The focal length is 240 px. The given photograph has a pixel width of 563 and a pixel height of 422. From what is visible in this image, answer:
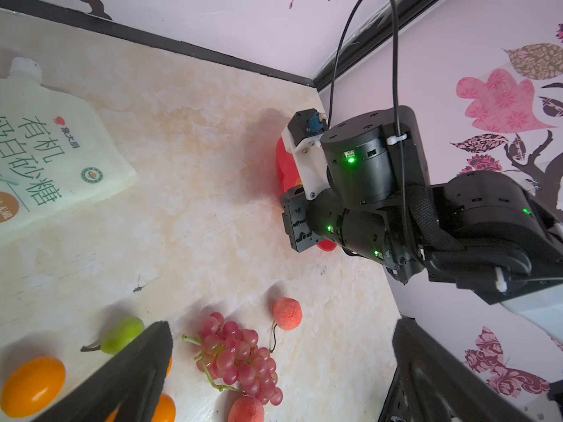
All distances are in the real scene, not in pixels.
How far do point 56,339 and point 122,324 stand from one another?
0.154 feet

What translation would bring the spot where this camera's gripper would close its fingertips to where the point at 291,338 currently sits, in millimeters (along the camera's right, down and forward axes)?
(18, 139, 283)

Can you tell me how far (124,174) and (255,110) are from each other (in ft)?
0.900

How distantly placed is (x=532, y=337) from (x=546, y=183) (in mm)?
341

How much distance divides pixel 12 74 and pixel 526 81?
31.26 inches

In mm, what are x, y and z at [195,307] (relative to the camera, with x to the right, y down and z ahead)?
(-103, 107, 287)

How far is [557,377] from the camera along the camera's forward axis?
1.824ft

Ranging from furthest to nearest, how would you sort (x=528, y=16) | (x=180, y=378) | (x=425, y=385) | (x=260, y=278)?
(x=528, y=16), (x=260, y=278), (x=180, y=378), (x=425, y=385)

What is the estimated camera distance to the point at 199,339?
26.4 cm

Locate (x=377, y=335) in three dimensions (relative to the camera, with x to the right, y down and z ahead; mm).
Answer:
(222, 267, 559)

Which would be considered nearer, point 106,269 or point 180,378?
point 106,269

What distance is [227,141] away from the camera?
0.383m

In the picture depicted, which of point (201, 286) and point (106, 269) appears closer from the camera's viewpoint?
point (106, 269)

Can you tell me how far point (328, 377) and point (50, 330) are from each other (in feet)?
1.275

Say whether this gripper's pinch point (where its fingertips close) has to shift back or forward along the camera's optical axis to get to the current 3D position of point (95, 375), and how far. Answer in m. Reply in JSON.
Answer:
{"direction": "back", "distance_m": 0.027}

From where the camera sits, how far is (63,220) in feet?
0.721

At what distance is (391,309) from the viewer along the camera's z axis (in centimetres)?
64.2

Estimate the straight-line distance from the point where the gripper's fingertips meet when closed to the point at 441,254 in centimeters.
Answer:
13.5

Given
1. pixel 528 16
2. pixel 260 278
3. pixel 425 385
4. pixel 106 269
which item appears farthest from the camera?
pixel 528 16

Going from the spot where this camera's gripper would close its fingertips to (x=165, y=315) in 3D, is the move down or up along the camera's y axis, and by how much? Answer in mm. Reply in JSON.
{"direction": "down", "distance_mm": 60}

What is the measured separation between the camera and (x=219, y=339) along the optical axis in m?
0.263

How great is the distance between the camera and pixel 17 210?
197mm

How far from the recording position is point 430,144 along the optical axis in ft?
1.944

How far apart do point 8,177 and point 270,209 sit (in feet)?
0.997

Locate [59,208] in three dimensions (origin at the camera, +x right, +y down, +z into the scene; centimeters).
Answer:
(-20.3, -0.3, 21.5)

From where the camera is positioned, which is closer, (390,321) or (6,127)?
(6,127)

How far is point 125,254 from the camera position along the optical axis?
248mm
